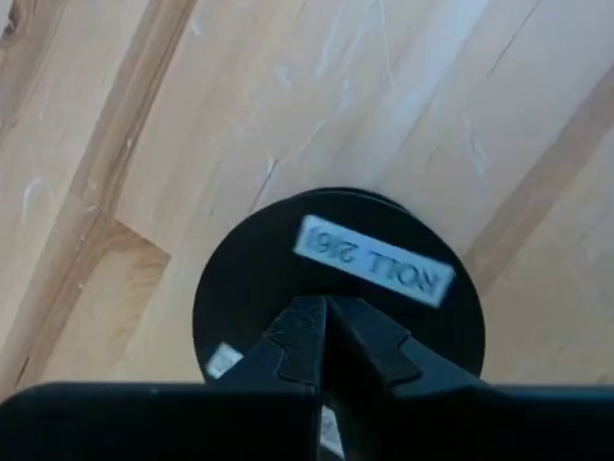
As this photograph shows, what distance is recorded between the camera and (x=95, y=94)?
128mm

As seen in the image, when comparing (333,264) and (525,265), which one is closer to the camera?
(333,264)

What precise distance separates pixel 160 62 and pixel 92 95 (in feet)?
0.083

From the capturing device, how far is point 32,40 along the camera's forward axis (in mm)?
129

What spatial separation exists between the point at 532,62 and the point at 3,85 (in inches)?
6.47

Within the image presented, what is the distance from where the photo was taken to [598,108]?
11.7 centimetres

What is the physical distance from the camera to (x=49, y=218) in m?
0.134

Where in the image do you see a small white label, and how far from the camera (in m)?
[375,259], 0.094 m

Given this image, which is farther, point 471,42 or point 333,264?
point 471,42

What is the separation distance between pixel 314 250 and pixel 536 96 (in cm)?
7.7

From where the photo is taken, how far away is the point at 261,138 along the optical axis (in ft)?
0.410

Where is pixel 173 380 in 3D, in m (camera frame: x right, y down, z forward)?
(-0.045, 0.051, 0.136)

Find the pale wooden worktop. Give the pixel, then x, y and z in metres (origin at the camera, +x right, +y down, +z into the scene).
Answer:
[51,154], at (-0.086, -0.026, 0.132)

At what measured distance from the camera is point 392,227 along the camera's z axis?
0.310 ft

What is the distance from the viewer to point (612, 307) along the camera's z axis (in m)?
0.122

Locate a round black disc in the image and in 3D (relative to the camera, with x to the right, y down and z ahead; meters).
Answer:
(244,275), at (-0.015, 0.011, 0.097)

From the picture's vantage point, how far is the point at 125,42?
0.126 metres

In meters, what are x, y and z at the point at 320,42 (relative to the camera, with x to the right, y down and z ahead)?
(0.004, -0.055, 0.121)

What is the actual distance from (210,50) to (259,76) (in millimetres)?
17
